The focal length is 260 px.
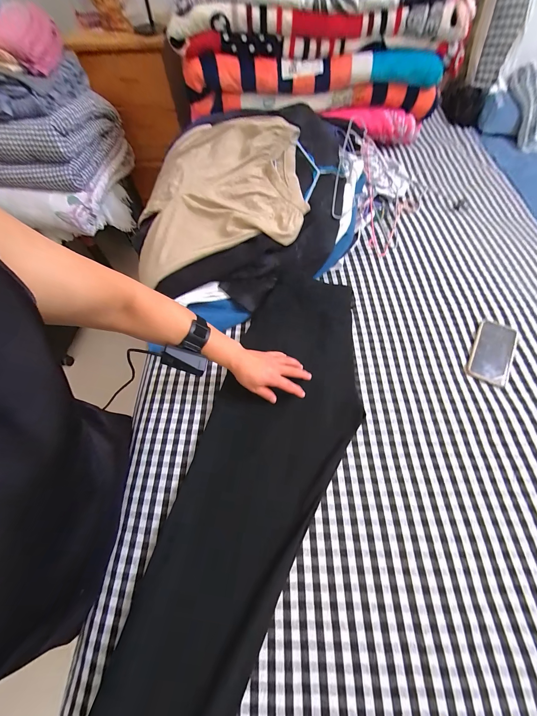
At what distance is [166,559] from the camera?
0.456 meters

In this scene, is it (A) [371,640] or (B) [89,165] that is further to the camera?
(B) [89,165]

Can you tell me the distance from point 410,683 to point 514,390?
21.75 inches

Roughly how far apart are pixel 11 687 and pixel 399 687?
157.6 centimetres

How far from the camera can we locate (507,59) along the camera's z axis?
96.2cm

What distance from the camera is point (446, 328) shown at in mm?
640

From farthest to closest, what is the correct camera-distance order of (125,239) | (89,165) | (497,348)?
(125,239) → (89,165) → (497,348)

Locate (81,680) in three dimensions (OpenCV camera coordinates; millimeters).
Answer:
(-280, 483, 389)

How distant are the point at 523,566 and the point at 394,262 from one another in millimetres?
709

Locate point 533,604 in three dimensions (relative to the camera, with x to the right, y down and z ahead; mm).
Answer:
(408, 380, 400)

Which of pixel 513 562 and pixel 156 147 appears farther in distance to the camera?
pixel 156 147

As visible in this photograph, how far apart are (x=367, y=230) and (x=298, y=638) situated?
98.5cm

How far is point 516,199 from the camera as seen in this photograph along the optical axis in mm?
800

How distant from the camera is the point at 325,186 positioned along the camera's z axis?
26.78 inches

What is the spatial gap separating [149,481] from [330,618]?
1.243 feet

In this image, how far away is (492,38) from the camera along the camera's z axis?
984 mm

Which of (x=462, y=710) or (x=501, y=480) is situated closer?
(x=462, y=710)

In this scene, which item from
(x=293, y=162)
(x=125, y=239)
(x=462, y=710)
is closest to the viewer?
(x=462, y=710)

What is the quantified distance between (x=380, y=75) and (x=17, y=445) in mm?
1349

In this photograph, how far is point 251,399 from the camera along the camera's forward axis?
0.583 metres

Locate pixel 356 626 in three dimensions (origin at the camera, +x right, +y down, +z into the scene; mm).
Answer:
(132, 405, 392)

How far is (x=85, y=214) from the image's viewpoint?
1.142 metres

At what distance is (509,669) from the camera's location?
1.199ft
